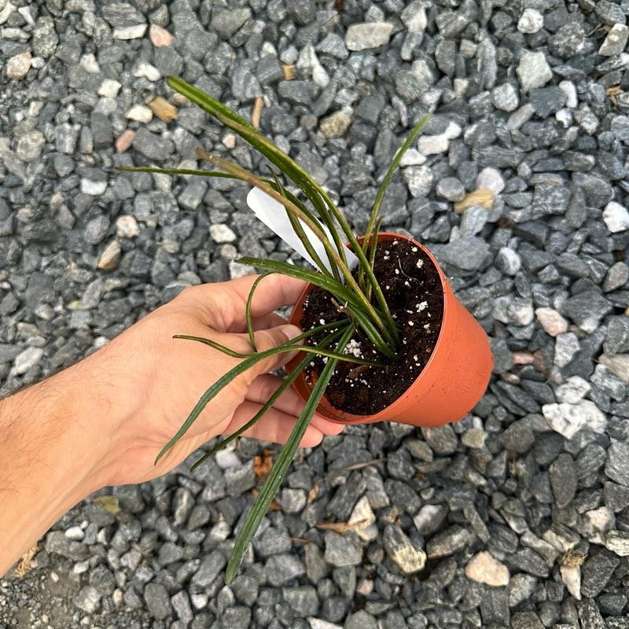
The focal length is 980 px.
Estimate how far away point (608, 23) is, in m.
0.665
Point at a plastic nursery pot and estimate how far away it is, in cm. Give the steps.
Location: (440, 370)
Opposite edges: (303, 399), (489, 348)
Span in pixels = √((489 − 303)² + (399 − 348)²) = 193 px
Actual span ≈ 10.3 cm
Depth = focal length × actual span ÷ span in pixels = 980 × 10.3 ÷ 193 = 52.3 cm
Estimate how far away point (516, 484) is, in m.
0.597
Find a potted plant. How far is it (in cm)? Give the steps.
Location: (347, 317)
Opposite edges: (182, 81), (391, 419)
Span in pixels = √((391 − 182)² + (419 − 81)²) = 397 px
Actual span ≈ 20.7 cm
Depth = focal length × actual span ÷ span in pixels = 980 × 20.7 ÷ 397 = 51.1 cm
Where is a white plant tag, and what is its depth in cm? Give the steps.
Location: (286, 229)
Opposite edges: (247, 196), (351, 269)
Span in pixels = √((351 − 247)² + (269 − 196)²) = 127 px
Actual span ≈ 6.3 cm
Depth = focal length × actual span ÷ span in pixels = 980 × 6.3 ÷ 127 = 48.6 cm
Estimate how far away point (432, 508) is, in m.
0.601
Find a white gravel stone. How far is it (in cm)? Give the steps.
Location: (574, 417)
Opposite edges: (543, 415), (605, 419)
Span in pixels = √((605 − 543)² + (419 − 415)²) = 62 px
Actual span ≈ 3.8 cm
Depth = focal length × actual span ÷ span in pixels = 980 × 3.8 ÷ 62 = 60.1 cm
